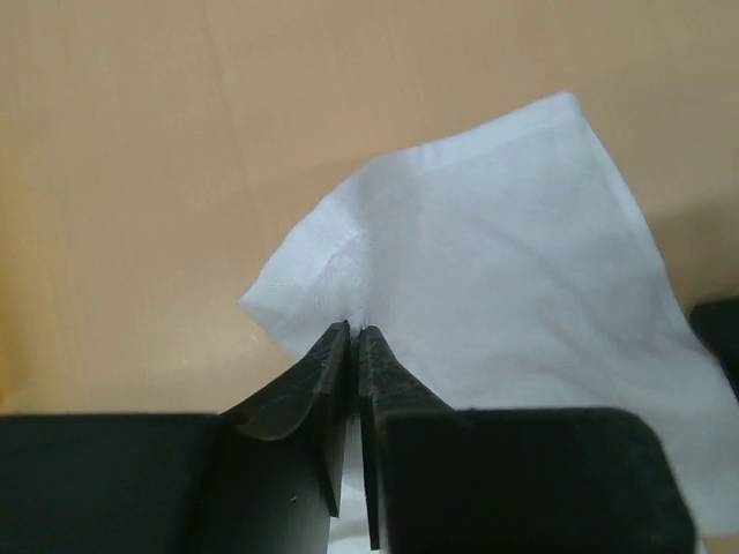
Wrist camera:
The spot at <419, 20>: less than 50 cm from camera?
A) Yes
B) No
Answer: A)
In this picture, how far from the camera is the spot at <470, 52>?
A) 99.8 cm
B) 27.9 cm
C) 14.8 cm
D) 52.8 cm
Answer: B)
Estimate how far from the lens the spot at <562, 136> is.
A) 17.9 cm
B) 26.8 cm
Answer: B)
How far into the scene is the spot at <447, 365>, counting from the camera?
A) 26.2 cm
B) 87.4 cm
C) 58.5 cm
D) 39.2 cm
Answer: A)
Find the depth of the spot at <54, 30>.
A) 31.5 cm
B) 52.1 cm
Answer: A)
Looking at this photo, is the spot at <67, 24> farther from the camera than the spot at <544, 83>?
A) Yes
B) No
Answer: A)
